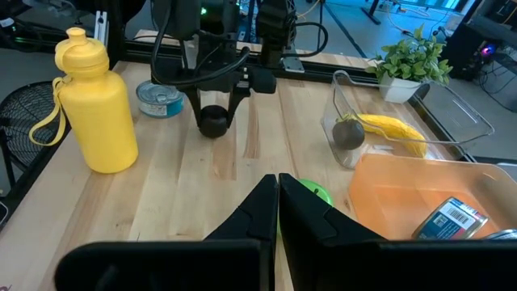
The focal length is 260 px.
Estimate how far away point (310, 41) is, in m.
3.069
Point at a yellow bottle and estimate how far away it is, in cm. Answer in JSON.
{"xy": [90, 91], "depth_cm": 29.5}
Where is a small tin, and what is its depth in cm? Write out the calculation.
Position in the image: (160, 98)
Edges: (136, 94), (182, 107)
Span in pixels = √((182 − 136)² + (107 − 94)²) = 48 px
Physical span ≈ 8.2 cm
Distance from the camera = focal length × physical span / span in pixels = 260 × 8.2 / 48 = 44.4 cm
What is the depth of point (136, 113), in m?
0.482
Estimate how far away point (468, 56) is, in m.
2.806
